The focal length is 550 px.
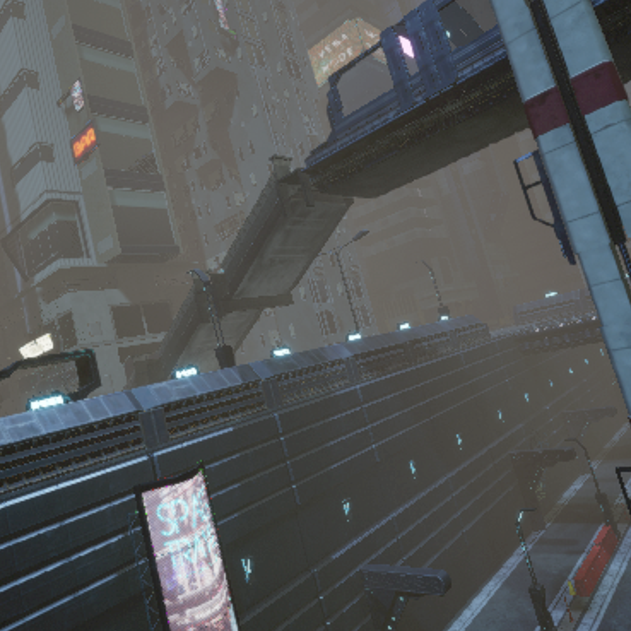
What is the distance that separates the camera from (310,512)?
72.7ft

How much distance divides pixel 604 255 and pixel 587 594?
19.7 meters

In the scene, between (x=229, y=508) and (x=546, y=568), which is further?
(x=546, y=568)

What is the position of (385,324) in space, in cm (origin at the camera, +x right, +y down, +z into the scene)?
(878, 101, 7567)

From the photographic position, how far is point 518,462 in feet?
123

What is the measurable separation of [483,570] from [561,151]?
24.0m

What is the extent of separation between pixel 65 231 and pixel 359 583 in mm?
30482

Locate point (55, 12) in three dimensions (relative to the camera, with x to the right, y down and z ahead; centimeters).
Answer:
(-2038, -2379, 3958)

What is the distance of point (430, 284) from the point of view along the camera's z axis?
236 ft

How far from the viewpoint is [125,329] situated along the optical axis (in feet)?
130

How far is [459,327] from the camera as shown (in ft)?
126

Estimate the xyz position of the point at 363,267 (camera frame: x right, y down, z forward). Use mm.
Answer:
(6048, -6733, 77347)

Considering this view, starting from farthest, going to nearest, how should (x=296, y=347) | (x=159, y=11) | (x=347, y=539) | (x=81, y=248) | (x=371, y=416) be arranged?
(x=159, y=11), (x=296, y=347), (x=81, y=248), (x=371, y=416), (x=347, y=539)

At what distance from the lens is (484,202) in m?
79.8

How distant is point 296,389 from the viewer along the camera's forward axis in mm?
23708

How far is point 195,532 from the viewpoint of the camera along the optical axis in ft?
57.4

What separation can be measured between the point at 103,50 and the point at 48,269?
18327mm

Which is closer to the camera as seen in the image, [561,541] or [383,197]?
[561,541]

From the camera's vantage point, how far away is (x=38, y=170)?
37393 millimetres

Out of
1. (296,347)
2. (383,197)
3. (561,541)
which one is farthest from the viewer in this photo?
(383,197)

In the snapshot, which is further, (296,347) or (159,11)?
(159,11)

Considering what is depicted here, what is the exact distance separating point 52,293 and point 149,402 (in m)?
26.8

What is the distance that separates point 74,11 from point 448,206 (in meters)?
55.0
